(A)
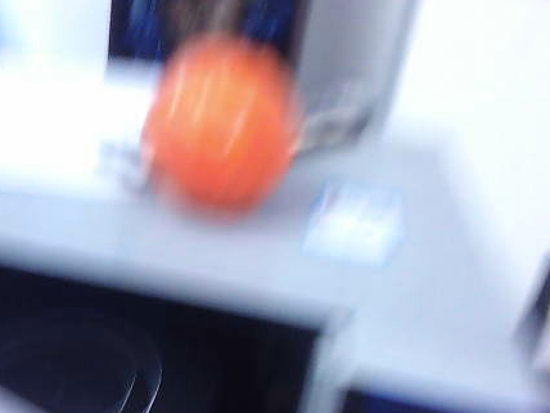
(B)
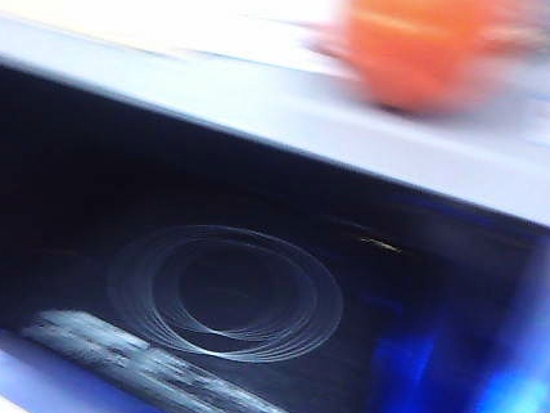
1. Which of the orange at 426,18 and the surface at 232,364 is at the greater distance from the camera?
The surface at 232,364.
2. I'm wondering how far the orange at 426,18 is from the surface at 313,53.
Approximately 0.080m.
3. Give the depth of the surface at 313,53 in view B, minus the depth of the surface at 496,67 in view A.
-0.282m.
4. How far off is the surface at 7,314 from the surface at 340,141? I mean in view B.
Approximately 0.310m.
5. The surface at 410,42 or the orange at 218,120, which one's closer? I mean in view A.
The orange at 218,120.
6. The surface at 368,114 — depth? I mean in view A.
Approximately 0.461m.
